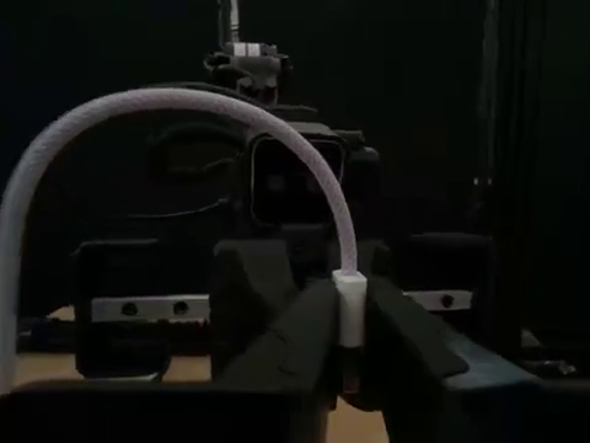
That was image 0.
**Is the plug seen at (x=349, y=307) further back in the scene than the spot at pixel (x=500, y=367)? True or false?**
True.

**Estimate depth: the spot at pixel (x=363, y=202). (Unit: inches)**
7.9 inches.

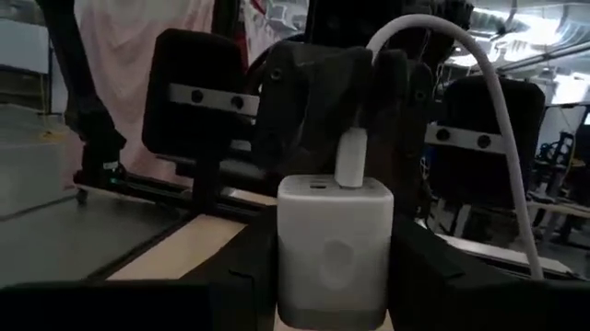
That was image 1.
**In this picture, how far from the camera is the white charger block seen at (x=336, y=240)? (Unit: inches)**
3.2 inches.

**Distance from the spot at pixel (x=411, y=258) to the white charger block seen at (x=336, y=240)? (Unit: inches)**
0.8 inches.

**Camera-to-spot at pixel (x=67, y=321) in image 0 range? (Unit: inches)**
24.5 inches.

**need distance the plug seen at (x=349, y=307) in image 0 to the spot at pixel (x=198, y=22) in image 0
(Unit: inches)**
44.6 inches.

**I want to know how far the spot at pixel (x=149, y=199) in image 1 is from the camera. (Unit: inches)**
23.8 inches.

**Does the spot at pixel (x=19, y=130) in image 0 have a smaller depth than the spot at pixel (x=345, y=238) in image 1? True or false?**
False.

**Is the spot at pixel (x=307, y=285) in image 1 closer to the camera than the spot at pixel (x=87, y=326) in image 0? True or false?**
True.

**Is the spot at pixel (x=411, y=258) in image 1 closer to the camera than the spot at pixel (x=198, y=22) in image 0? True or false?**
True.

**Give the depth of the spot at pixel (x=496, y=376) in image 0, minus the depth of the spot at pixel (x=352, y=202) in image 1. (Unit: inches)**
-1.0 inches.

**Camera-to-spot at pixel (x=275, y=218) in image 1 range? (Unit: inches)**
3.6 inches.

